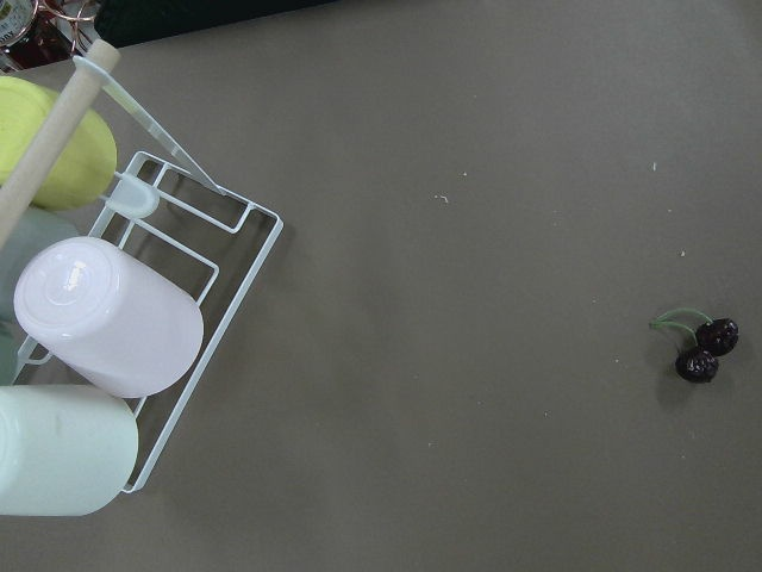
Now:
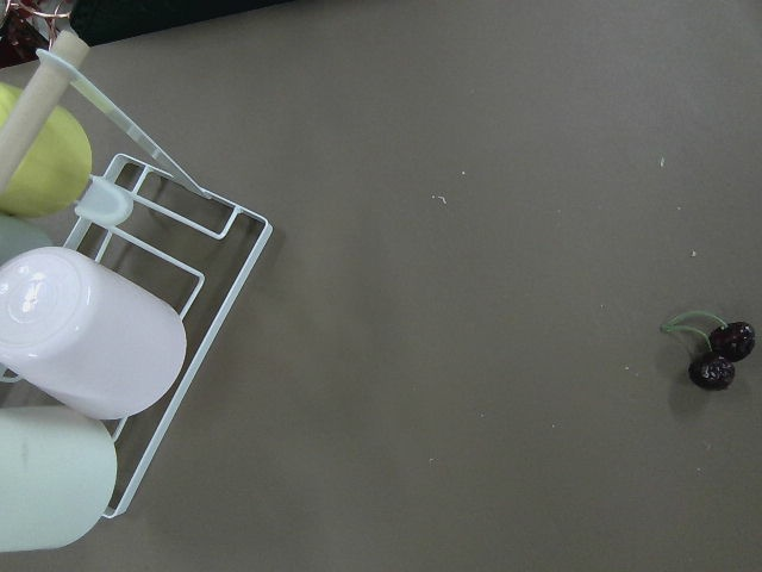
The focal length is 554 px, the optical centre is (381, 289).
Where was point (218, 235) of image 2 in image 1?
[232, 229]
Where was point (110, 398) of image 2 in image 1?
[133, 377]
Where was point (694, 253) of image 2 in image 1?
[684, 253]
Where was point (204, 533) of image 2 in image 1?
[215, 508]
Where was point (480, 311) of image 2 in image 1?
[478, 305]
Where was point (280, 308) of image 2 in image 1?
[289, 299]
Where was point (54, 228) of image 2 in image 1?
[78, 220]
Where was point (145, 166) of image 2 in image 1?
[164, 163]
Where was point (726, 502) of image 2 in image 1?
[708, 489]
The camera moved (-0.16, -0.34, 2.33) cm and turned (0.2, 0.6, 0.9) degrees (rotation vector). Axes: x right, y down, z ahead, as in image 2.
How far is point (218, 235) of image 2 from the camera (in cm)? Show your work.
In image 1: (232, 229)
Lens distortion: small
With the camera's turn undone = (232, 229) rotated by (-0.2, -0.6, -0.9) degrees = (225, 233)
Parallax in x = 225 - 218 = 7 px, too small to triangulate
Depth ≈ 39.6 cm
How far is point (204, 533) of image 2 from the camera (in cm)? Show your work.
In image 1: (215, 508)
Lens distortion: small
With the camera's turn undone = (215, 508) rotated by (-0.2, -0.6, -0.9) degrees = (212, 514)
Parallax in y = 514 - 533 = -19 px
Pixels from centre = 514 - 289 = 225 px
Depth = (focal length * move down - pixels from centre * move ahead) / parallax = (554 * (-0.34) - 225 * 2.33) / (-19) = (-188.36 - 524.25) / (-19) = -712.61 / (-19) = 37.5 cm
